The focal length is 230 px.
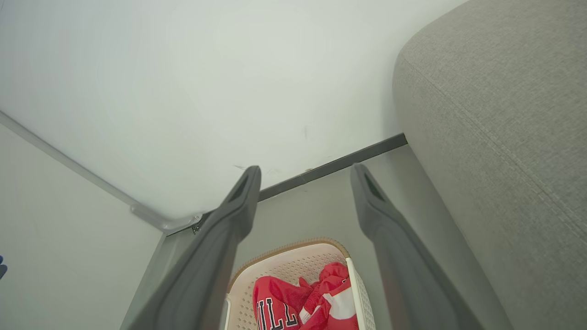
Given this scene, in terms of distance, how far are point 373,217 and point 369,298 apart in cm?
47.6

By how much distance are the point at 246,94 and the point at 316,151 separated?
0.855ft

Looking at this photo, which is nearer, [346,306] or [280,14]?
[346,306]

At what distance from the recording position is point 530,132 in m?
0.178

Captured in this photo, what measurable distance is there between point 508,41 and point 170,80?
24.28 inches

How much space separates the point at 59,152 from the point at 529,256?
1.121 metres

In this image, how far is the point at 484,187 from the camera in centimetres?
21.4

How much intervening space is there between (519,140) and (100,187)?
1.087 m

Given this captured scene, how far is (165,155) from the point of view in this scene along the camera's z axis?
0.720 m

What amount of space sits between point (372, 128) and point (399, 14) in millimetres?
272

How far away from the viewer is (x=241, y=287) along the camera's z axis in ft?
1.635

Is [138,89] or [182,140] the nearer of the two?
[138,89]

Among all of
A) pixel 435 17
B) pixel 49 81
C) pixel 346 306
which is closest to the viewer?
pixel 346 306

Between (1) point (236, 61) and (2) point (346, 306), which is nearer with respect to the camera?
(2) point (346, 306)

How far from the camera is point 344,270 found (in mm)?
409

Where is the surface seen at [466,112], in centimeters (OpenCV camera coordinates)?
(18.2, -5.4, 23.8)

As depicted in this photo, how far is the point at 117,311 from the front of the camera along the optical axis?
0.690m

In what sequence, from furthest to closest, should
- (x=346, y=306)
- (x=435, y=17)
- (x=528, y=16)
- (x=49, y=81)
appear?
(x=49, y=81) → (x=435, y=17) → (x=346, y=306) → (x=528, y=16)

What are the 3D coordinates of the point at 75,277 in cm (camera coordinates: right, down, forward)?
(-64.4, 33.5, 64.8)

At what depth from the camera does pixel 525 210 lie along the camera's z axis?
173mm

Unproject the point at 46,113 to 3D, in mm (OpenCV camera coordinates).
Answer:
(-714, -147, 630)

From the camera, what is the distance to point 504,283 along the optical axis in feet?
0.734

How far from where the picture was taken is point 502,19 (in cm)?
25.5
